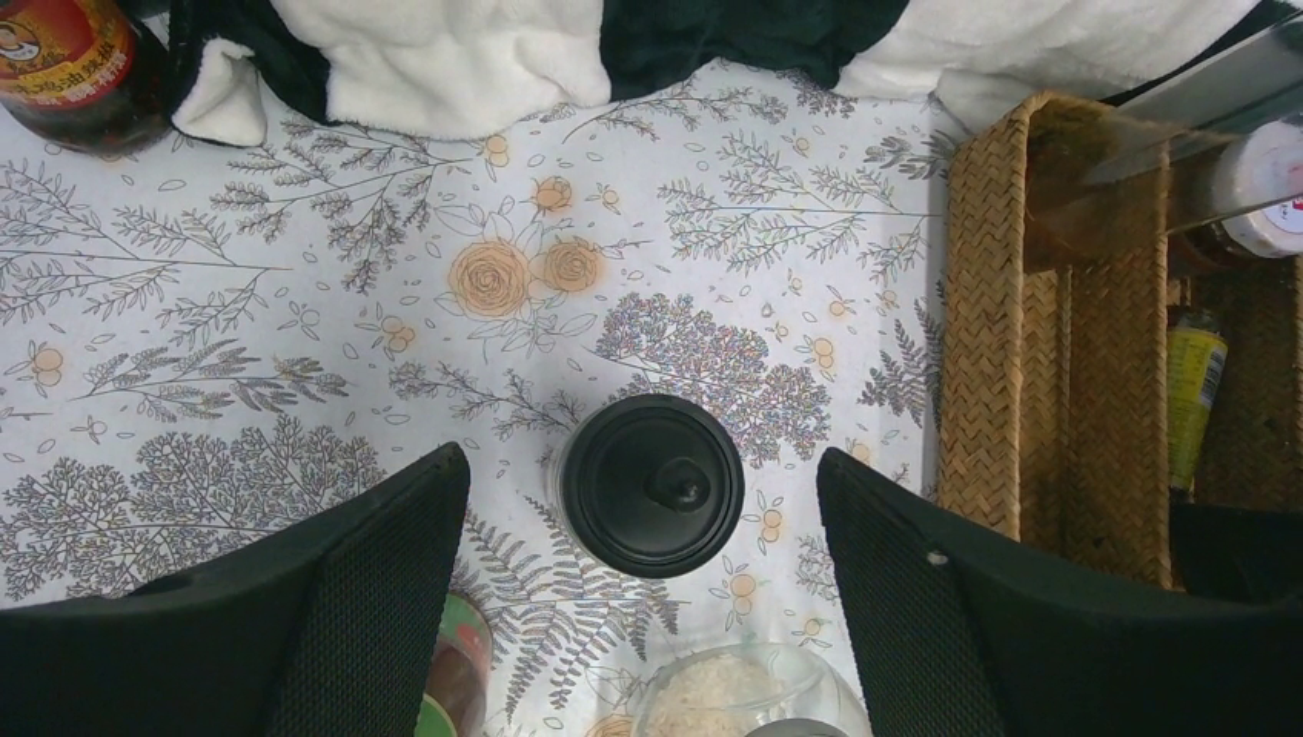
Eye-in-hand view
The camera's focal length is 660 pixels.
To grasp the black-lidded jar near [635, 479], what opening width is needed? Report lengths in m. Answer in JSON. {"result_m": 0.062}
What's the depth of the black-lidded jar near [635, 479] in this frame? Report lengths in m. Answer in JSON. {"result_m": 0.215}
Find the depth of the wicker tray near [1056, 333]. Report lengths in m. Answer in JSON. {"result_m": 0.390}
Please determine how far apart the black-lidded jar near [635, 479] and the wicker tray near [1056, 333] are. Report lengths in m. Answer in JSON. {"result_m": 0.306}
